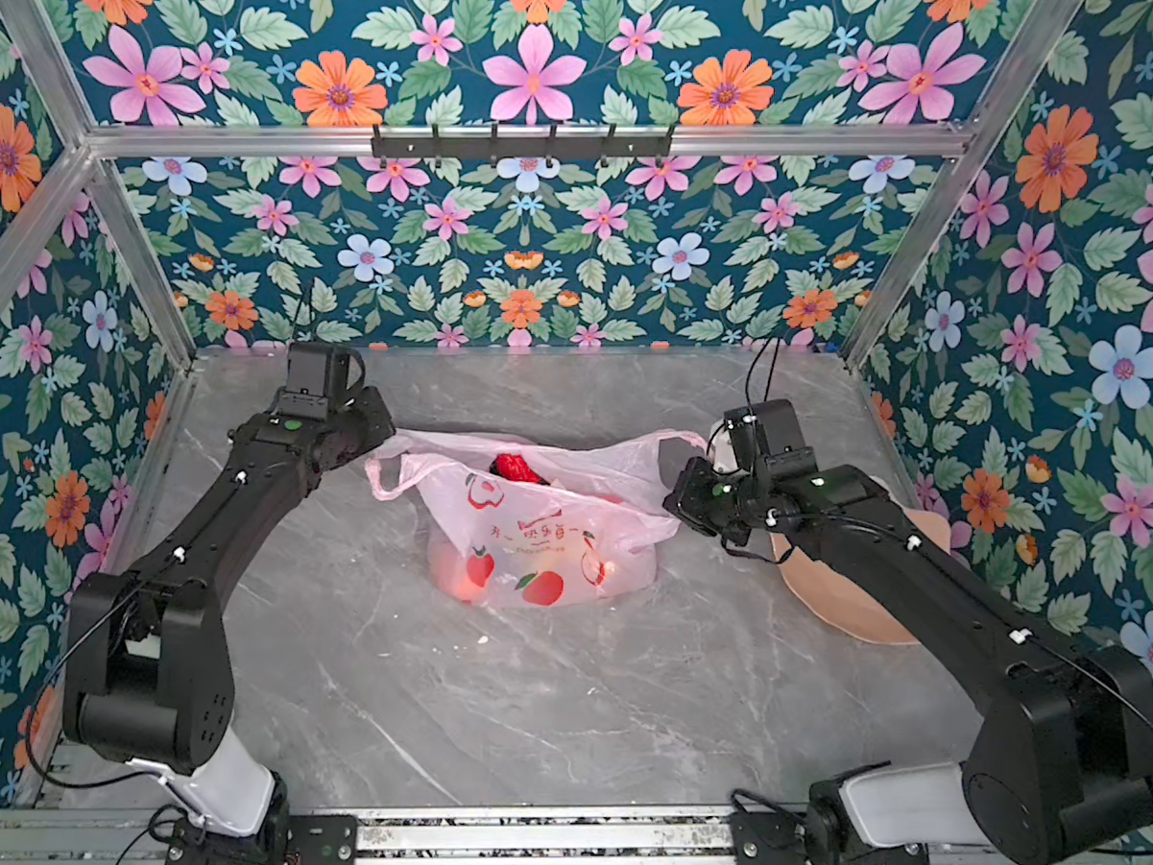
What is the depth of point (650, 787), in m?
0.803
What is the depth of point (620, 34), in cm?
85.8
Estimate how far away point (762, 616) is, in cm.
93.2
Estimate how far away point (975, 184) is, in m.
0.978
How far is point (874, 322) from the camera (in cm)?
119.2
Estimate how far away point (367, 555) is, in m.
0.990
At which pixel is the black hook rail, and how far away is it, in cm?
(494, 146), 93.9 cm
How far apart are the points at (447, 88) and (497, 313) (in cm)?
39.5
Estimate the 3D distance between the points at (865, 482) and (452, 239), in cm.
70.4
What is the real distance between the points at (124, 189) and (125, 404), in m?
0.323
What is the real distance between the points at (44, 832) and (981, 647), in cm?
93.3
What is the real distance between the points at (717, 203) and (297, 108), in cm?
61.3
